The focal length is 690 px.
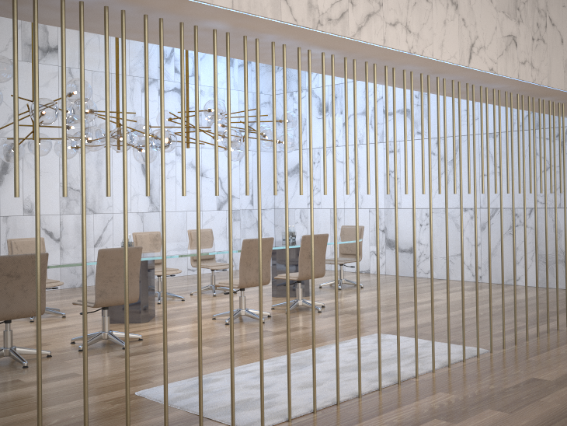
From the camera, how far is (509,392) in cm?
507

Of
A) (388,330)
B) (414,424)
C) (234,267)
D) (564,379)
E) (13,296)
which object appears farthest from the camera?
(234,267)

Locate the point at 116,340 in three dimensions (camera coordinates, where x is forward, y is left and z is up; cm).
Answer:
(691, 166, -126)

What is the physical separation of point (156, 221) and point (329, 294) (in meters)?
4.10

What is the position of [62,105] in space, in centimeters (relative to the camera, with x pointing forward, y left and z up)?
(339, 109, 53)

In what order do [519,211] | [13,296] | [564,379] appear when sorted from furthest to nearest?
[519,211] > [13,296] > [564,379]

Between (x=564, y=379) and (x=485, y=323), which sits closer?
(x=564, y=379)

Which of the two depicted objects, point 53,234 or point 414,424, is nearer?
point 414,424

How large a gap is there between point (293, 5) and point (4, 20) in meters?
8.35

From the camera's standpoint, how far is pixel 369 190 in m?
5.08

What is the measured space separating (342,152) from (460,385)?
28.8 feet

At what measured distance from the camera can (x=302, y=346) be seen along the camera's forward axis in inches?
268

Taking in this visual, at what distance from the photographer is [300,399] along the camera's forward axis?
494 cm

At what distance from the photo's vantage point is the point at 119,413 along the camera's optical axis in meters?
4.74

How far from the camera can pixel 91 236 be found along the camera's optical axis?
12.0 m

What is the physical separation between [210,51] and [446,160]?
7.34 ft

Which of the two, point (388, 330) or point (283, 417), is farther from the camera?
point (388, 330)

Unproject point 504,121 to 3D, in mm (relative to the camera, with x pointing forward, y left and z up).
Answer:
(11216, -3627, 1498)

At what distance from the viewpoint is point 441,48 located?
5.28 metres

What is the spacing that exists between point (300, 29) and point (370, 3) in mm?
679

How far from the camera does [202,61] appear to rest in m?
13.7

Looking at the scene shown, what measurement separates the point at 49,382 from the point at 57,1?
324 cm

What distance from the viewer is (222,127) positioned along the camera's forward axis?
30.4ft
